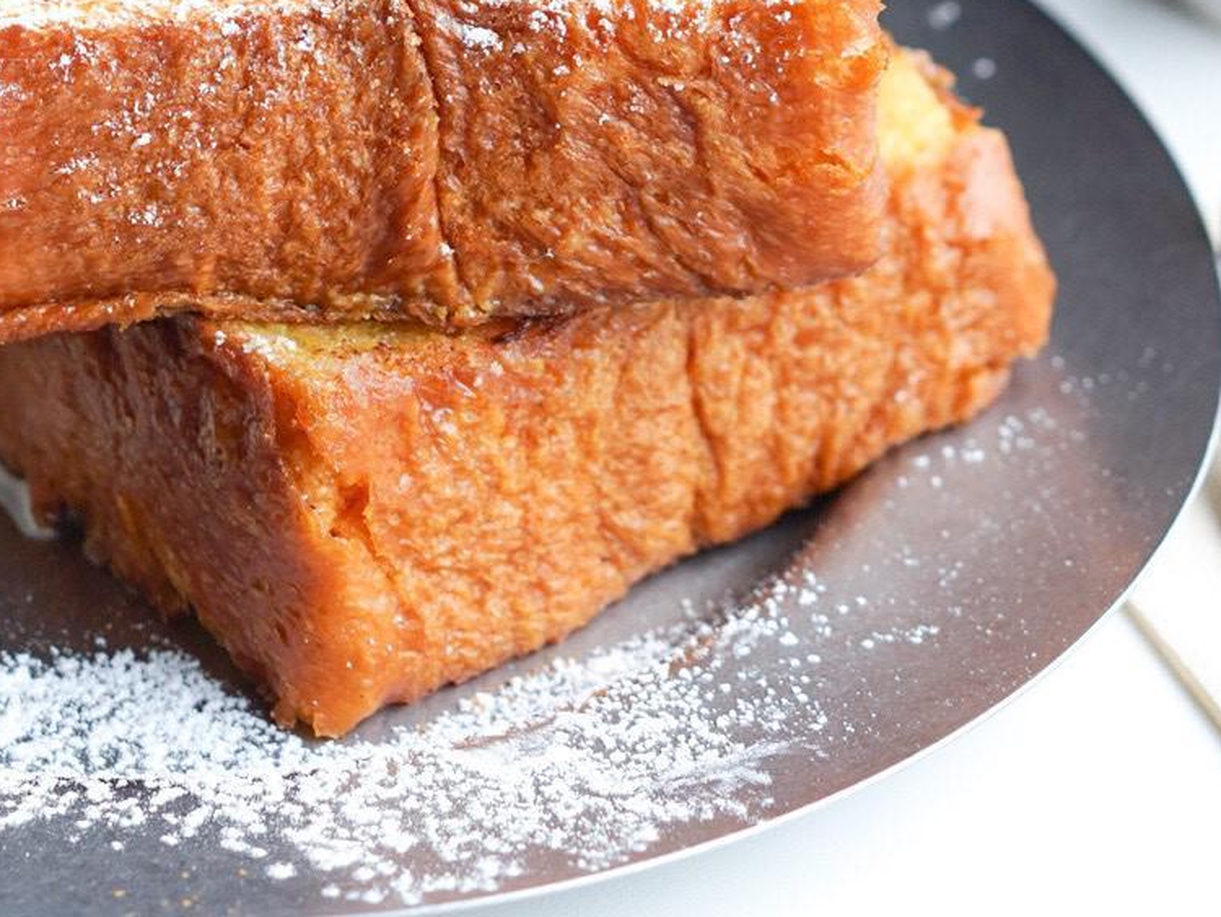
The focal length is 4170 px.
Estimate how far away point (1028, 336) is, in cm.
46.7
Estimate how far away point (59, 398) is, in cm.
45.8
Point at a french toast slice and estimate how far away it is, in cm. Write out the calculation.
Location: (508, 435)
Edge pixels: (96, 548), (1052, 293)
Apparent size = sqrt((1052 - 96)^2 + (548 - 293)^2) = 989 px
True size ≈ 10.6 cm
Depth = focal length * true size / apparent size = 4170 * 10.6 / 989 = 44.7 cm
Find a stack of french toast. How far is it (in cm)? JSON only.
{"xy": [417, 96], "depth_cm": 43.1}
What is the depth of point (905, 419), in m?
0.463
